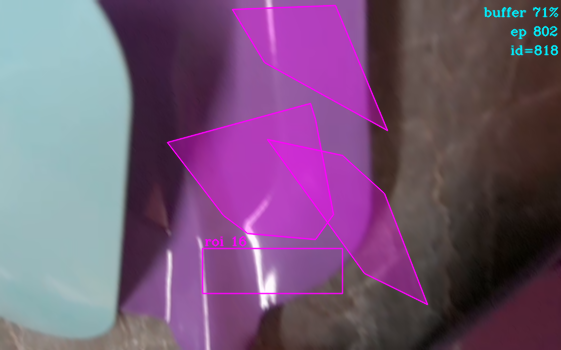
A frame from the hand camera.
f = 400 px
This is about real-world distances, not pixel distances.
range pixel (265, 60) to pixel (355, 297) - 2.3 inches.
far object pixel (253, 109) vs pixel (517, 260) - Pixel (517, 260).
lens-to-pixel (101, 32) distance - 1.8 inches.
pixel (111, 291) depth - 2.9 inches.
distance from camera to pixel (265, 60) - 2.9 inches.
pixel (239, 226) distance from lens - 3.4 inches.
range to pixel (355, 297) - 4.0 inches.
